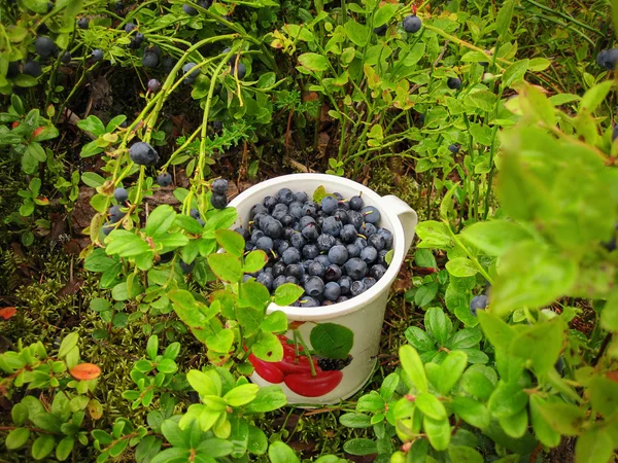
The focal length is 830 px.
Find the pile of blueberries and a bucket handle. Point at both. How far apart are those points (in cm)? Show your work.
Pile of blueberries: pixel (318, 246), depth ≈ 46.3 cm
Bucket handle: pixel (403, 217), depth ≈ 48.6 cm
Gap across the image ≈ 5.2 cm
Depth gap = 48.6 - 46.3 = 2.3 cm
Straight-line distance = √(gap across the image² + depth gap²) = √(5.2² + 2.3²) = 5.7 cm
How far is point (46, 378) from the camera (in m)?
0.381
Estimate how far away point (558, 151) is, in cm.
27.1
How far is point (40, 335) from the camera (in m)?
0.504
